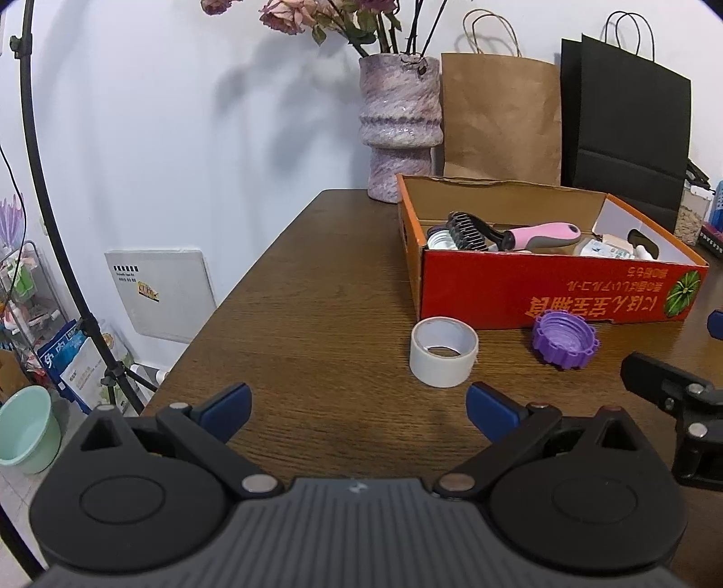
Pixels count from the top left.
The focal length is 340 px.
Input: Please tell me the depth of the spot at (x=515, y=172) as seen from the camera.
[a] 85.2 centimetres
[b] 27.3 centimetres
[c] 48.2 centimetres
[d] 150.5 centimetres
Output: [c] 48.2 centimetres
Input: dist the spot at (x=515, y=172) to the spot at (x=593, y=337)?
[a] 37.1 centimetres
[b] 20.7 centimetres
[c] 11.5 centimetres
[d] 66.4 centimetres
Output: [a] 37.1 centimetres
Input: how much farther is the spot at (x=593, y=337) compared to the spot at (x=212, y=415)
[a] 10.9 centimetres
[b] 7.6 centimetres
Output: [a] 10.9 centimetres
